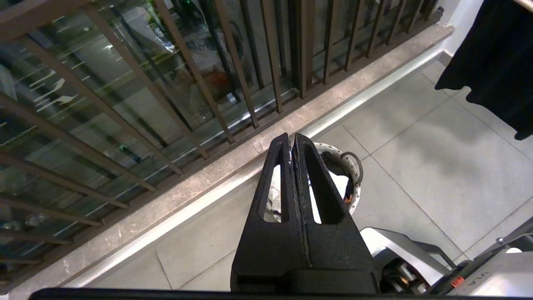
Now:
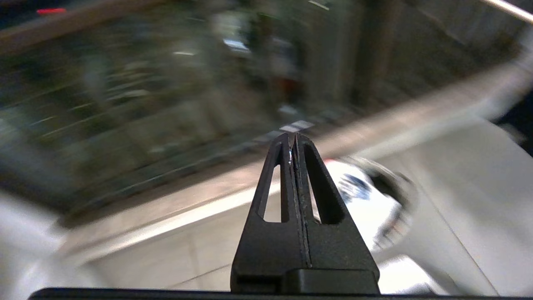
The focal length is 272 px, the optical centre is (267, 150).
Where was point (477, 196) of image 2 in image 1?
[413, 150]
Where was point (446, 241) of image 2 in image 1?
[394, 198]
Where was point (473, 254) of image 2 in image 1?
[418, 203]
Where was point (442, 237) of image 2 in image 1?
[390, 195]
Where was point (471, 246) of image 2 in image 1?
[415, 197]
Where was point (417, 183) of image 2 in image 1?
[361, 150]
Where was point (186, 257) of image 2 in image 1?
[154, 280]
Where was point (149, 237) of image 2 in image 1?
[108, 270]
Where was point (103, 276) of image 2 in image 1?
out of view
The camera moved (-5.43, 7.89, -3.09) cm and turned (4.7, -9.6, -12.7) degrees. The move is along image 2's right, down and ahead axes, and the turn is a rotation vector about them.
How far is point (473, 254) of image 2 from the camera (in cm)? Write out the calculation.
In image 1: (418, 203)
Lens distortion: small
With the camera's turn undone = (418, 203) rotated by (-4.7, 9.6, 12.7) degrees = (468, 276)
Parallax in y = 276 − 254 = 22 px
Pixels from centre = 276 − 150 = 126 px
Depth = (focal length × move down − pixels from centre × move ahead) ÷ parallax = (272 × 7.89 − 126 × (-3.09)) ÷ 22 = (2146.08 − (-389.34)) ÷ 22 = 2535.42 ÷ 22 = 115.2 cm
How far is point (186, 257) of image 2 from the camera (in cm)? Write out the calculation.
In image 1: (154, 280)
Lens distortion: small
With the camera's turn undone = (154, 280) rotated by (-4.7, 9.6, 12.7) degrees = (174, 276)
Parallax in y = 276 − 257 = 19 px
Pixels from centre = 276 − 150 = 126 px
Depth = (focal length × move down − pixels from centre × move ahead) ÷ parallax = (272 × 7.89 − 126 × (-3.09)) ÷ 19 = (2146.08 − (-389.34)) ÷ 19 = 2535.42 ÷ 19 = 133.4 cm
